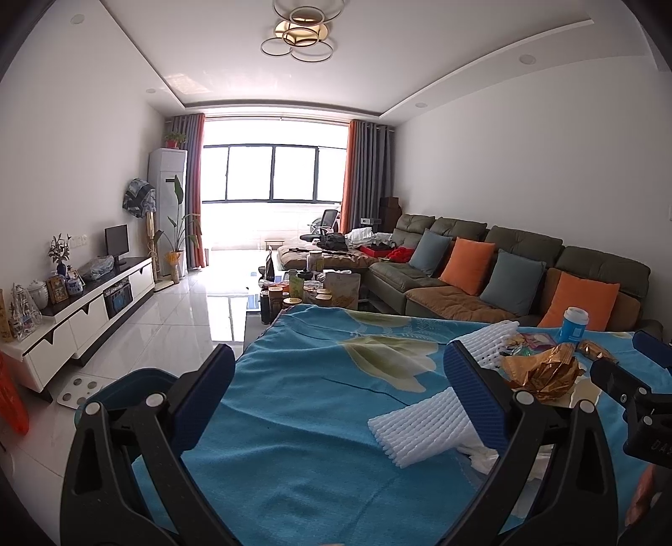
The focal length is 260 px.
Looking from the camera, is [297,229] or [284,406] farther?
[297,229]

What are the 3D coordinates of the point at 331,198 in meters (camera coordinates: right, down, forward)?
(-0.144, -1.387, 4.936)

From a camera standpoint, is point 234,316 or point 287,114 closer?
point 234,316

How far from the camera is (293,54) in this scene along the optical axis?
1653mm

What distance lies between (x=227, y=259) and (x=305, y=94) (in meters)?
2.816

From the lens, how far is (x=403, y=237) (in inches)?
110.58

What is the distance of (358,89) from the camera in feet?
8.036

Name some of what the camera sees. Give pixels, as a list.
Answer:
- dark blue bin [122,387]

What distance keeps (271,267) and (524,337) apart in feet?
4.929

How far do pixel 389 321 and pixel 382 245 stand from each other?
2.473 m

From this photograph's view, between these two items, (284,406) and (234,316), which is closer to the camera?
(284,406)

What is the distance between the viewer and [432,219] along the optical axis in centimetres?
254.6

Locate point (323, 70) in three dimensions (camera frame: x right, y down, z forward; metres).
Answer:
(-0.153, -1.985, 2.006)

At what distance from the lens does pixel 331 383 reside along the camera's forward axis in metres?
0.295

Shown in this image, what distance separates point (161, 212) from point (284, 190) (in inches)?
99.87

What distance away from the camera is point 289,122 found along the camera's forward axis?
3.430 meters

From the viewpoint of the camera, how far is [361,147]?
11.341 feet

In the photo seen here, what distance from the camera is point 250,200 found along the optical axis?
14.700ft
